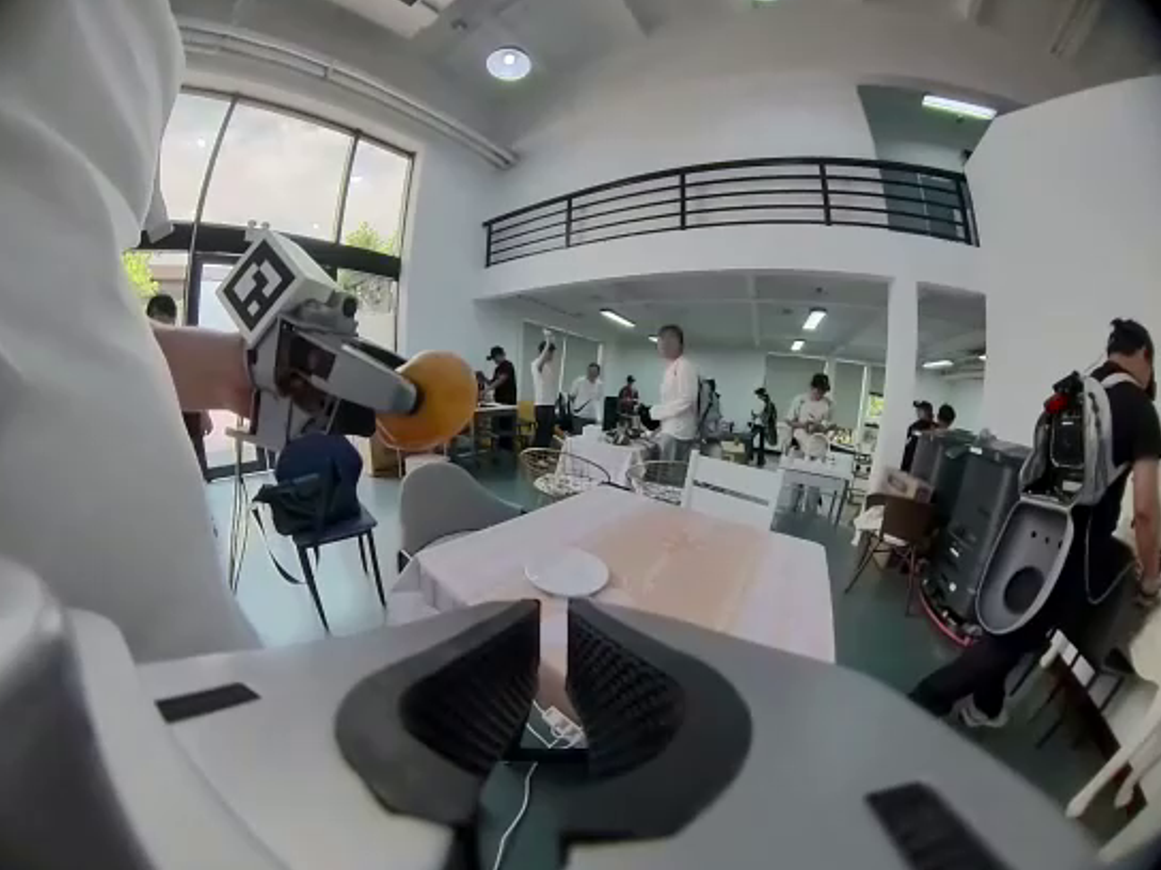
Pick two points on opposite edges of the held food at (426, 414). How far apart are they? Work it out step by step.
Physical size: about 8.0 cm
Edge pixels: (411, 453), (452, 352)
Apparent size = sqrt((452 - 411)^2 + (453 - 352)^2) = 109 px
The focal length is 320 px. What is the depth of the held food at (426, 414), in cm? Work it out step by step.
Depth = focal length * physical size / apparent size = 320 * 8.0 / 109 = 23.5 cm
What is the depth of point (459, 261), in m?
4.197
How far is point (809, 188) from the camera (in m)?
2.211
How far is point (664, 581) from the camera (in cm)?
55.8
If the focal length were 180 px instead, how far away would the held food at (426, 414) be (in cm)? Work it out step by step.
Depth = focal length * physical size / apparent size = 180 * 8.0 / 109 = 13.2 cm
